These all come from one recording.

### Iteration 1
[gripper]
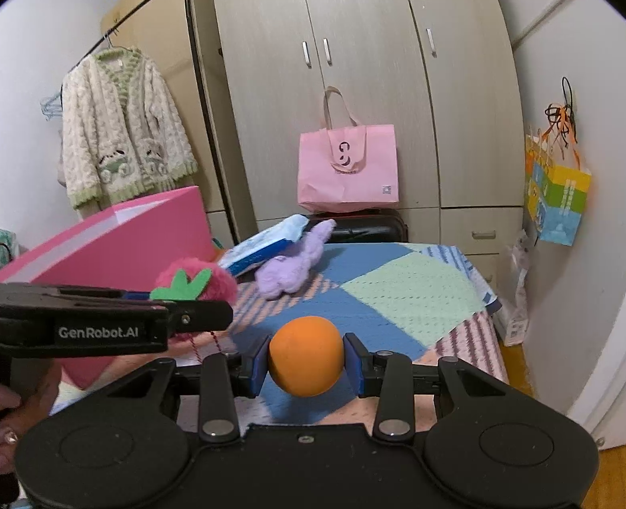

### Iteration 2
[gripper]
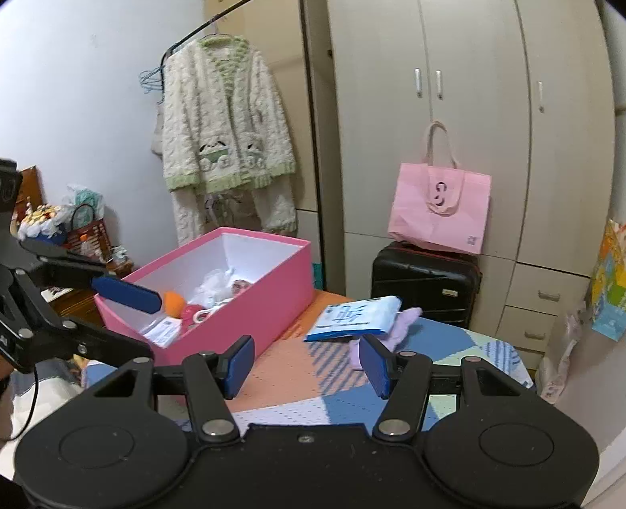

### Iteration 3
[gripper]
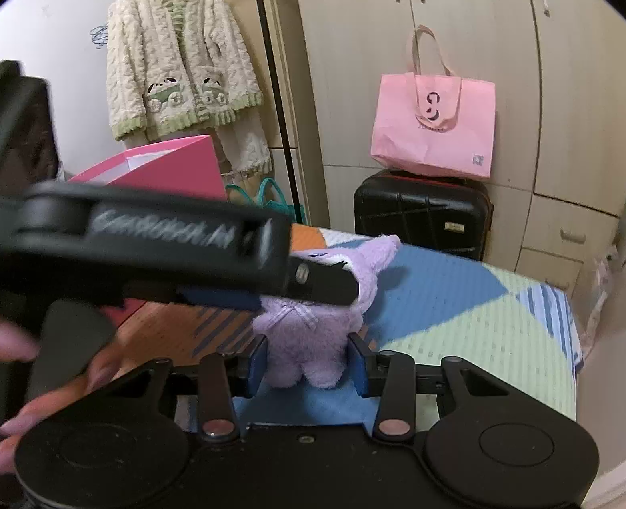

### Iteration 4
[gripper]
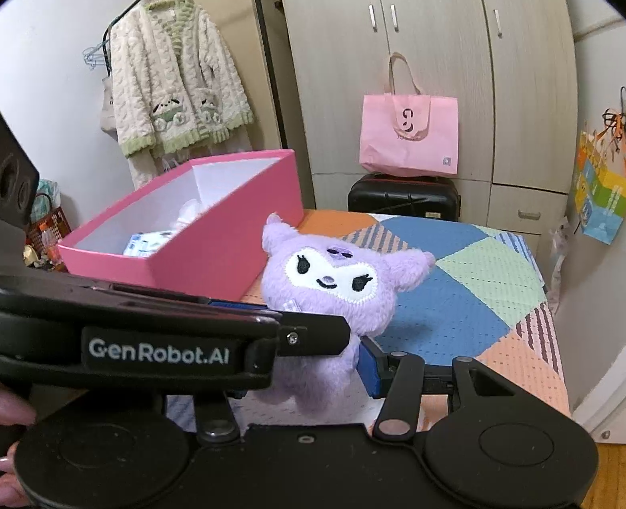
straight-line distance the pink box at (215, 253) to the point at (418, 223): 0.286 m.
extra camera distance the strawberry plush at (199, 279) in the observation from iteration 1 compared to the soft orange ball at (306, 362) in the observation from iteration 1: 0.049 m.
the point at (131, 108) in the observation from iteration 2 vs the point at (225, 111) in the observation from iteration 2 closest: The point at (225, 111) in the observation from iteration 2.
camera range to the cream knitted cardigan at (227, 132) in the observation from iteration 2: 1.041 m.
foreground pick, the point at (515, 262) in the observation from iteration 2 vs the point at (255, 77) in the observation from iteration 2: The point at (515, 262) in the observation from iteration 2.
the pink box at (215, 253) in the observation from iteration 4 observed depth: 0.266 m.
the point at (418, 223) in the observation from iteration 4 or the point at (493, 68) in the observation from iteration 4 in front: The point at (418, 223) in the observation from iteration 4.
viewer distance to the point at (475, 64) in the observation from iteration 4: 0.727 m.
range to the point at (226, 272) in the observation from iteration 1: 0.186 m.
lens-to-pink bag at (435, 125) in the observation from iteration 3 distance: 0.646 m.
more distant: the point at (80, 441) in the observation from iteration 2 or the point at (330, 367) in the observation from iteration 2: The point at (330, 367) in the observation from iteration 2.
